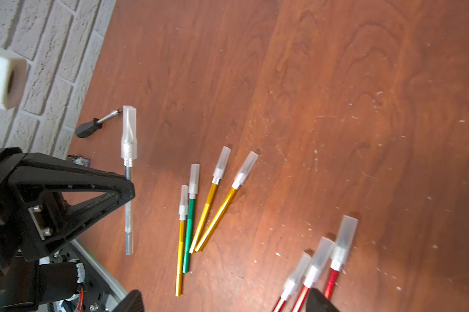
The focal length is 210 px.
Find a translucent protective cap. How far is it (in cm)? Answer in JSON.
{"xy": [242, 175], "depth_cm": 25.5}
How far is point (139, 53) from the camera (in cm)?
45.2
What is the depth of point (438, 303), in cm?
15.7
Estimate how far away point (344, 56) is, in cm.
22.5
